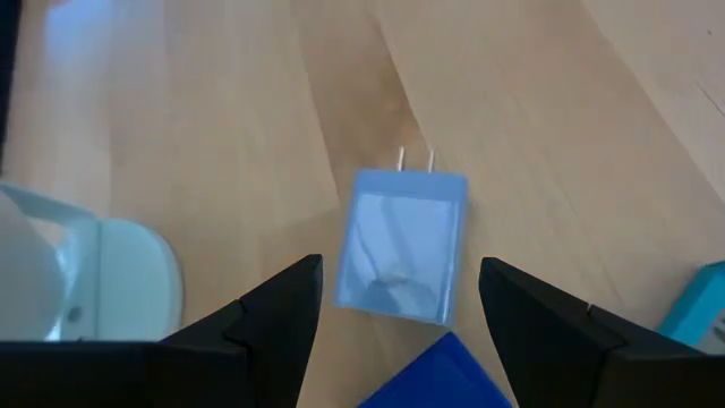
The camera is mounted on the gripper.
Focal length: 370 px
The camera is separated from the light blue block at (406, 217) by 0.138 meters.
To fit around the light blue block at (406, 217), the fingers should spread 0.043 meters.
